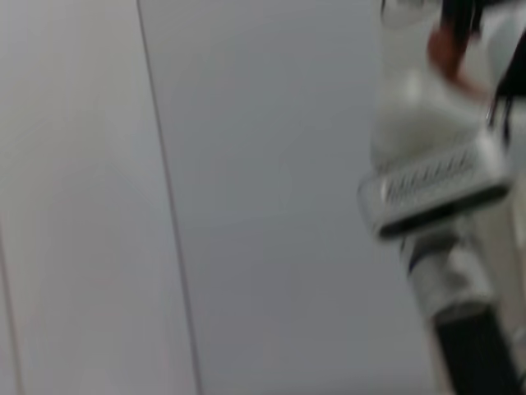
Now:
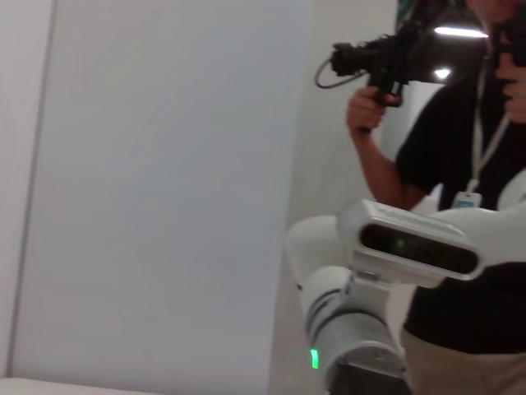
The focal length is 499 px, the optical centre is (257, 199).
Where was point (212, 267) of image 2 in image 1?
[348, 277]
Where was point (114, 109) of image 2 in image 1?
[225, 163]
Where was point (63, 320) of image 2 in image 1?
[234, 353]
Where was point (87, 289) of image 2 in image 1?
[246, 322]
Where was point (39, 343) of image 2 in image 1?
[221, 377]
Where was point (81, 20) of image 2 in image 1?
[179, 97]
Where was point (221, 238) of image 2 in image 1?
[349, 249]
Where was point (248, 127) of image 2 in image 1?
[345, 141]
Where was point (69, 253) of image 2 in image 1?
[223, 295]
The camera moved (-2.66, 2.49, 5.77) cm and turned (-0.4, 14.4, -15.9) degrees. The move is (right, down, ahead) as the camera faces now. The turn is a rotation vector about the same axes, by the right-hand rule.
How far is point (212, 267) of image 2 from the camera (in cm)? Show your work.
Same point in image 1: (348, 277)
Lens distortion: small
Corrected for the turn = (348, 277) rotated by (0.4, -14.4, 15.9) degrees = (199, 277)
Parallax in x = 199 - 212 = -13 px
Pixels from centre = 199 - 257 = -58 px
Depth = (focal length * move right - pixels from centre * move ahead) / parallax = (499 * (-2.66) - (-58) * 5.77) / (-13) = (-1327.34 - (-334.66)) / (-13) = -992.68 / (-13) = 76.4 cm
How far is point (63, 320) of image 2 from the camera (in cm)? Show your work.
Same point in image 1: (234, 353)
Lens distortion: small
Corrected for the turn = (234, 353) rotated by (0.4, -14.4, 15.9) degrees = (62, 327)
Parallax in y = 327 - 320 = 7 px, too small to triangulate
Estimated depth ~ 76.3 cm
